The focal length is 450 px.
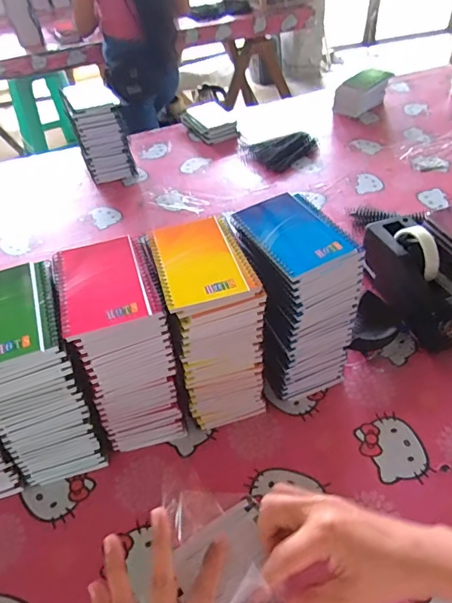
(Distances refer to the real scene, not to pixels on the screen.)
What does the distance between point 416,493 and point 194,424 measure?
0.883 ft

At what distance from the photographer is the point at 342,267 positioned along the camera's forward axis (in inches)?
18.72

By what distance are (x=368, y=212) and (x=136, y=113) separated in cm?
124.4

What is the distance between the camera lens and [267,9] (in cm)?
194.9

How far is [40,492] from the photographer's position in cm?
52.6

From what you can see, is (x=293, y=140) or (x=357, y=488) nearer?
(x=357, y=488)

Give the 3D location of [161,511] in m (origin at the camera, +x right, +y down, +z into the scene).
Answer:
(-0.048, 0.157, 0.333)

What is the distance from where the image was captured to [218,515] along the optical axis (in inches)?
14.54

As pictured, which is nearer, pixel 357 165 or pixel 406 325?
pixel 406 325

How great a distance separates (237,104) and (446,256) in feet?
6.456

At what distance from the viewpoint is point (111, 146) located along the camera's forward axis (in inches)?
38.19

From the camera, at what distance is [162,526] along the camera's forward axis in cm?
32.8

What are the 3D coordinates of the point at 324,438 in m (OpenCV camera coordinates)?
(0.123, 0.170, 0.553)

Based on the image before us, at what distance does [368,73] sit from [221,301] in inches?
38.64

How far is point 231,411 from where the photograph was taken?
22.13 inches

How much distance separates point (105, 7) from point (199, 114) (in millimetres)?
702

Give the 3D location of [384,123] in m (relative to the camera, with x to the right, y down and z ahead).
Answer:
(0.412, -0.462, 1.155)

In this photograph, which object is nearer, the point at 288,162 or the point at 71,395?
the point at 71,395

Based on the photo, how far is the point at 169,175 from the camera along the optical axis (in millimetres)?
1020

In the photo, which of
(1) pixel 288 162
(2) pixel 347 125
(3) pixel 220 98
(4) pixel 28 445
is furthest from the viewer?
(3) pixel 220 98

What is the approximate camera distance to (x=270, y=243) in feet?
1.585

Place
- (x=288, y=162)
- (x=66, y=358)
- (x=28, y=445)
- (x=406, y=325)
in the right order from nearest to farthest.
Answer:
(x=66, y=358) < (x=28, y=445) < (x=406, y=325) < (x=288, y=162)

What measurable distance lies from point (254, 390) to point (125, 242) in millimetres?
234
